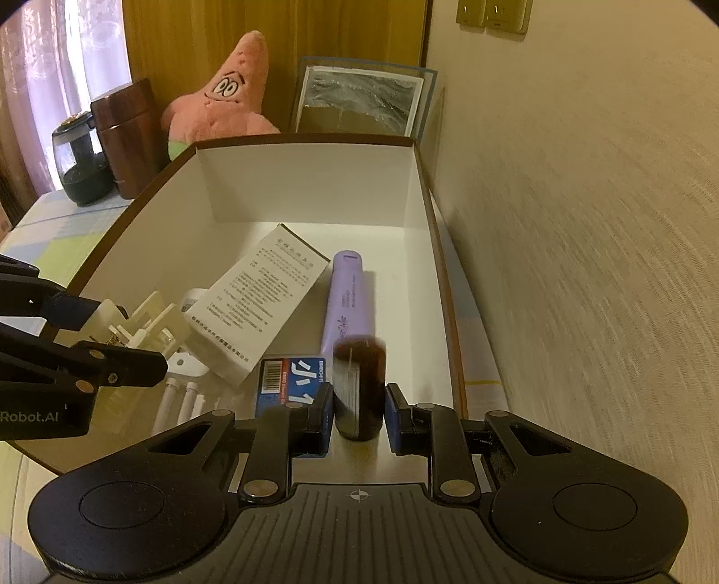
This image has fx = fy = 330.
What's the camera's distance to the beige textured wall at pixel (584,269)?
Somewhere near 16.9cm.
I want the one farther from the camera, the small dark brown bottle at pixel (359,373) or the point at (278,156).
the point at (278,156)
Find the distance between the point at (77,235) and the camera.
Somewhere near 39.7cm.
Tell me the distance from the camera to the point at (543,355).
It's about 21.5cm away.
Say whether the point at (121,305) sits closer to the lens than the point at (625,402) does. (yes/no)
No
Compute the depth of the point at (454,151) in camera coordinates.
37.1cm from the camera.
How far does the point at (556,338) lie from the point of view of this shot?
About 20.0cm from the camera.
